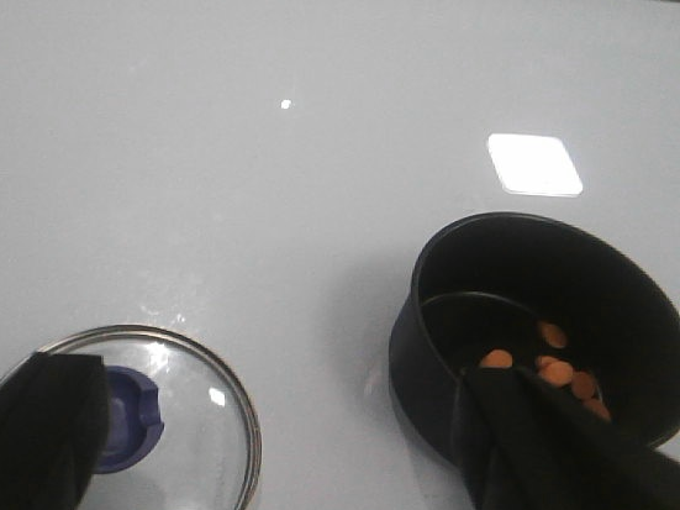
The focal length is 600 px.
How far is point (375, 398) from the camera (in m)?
0.410
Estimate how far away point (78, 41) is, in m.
0.621
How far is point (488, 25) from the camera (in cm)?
74.7
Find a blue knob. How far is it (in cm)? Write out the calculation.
Position in the image: (132, 418)
Edges: (126, 468), (138, 372)
Size in the image = √((138 - 126)² + (468 - 372)²) = 97 px
Physical size ≈ 5.2 cm
Depth = focal length · physical size / size in the image = 600 · 5.2 / 97 = 32.2 cm
